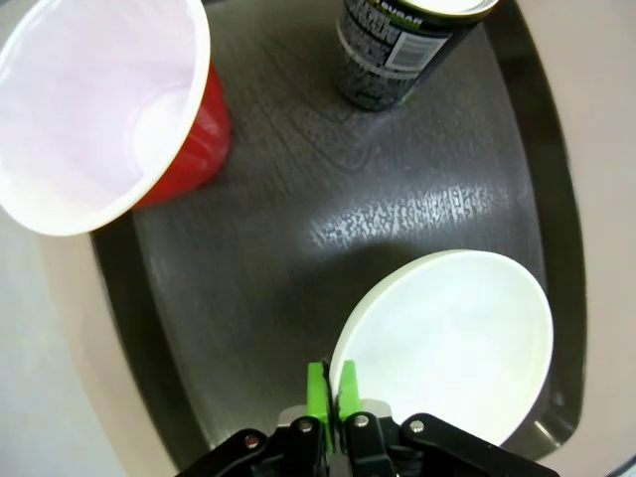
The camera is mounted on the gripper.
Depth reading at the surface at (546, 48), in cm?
22.2 cm
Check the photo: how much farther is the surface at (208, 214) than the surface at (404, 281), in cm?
6.9 cm
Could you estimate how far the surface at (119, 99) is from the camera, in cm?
15.0 cm
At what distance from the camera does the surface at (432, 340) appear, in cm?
14.6 cm
